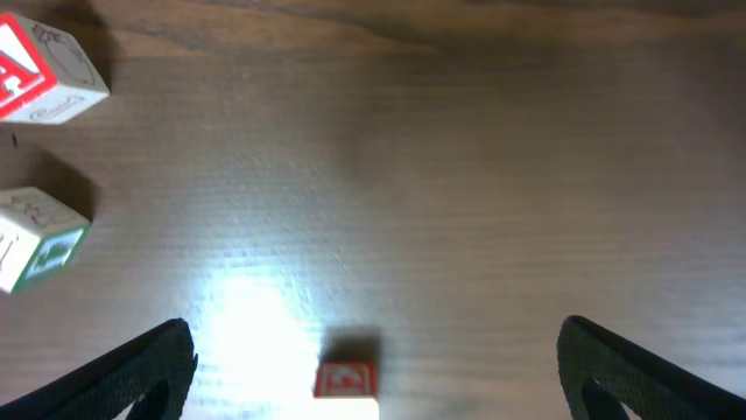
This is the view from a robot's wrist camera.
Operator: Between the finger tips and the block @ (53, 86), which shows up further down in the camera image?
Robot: the finger tips
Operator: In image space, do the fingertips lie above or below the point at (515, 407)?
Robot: above
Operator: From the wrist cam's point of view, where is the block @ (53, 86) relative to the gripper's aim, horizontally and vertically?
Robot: 118 millimeters to the left / 54 millimeters up
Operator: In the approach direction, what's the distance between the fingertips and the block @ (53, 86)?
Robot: ~73 millimeters
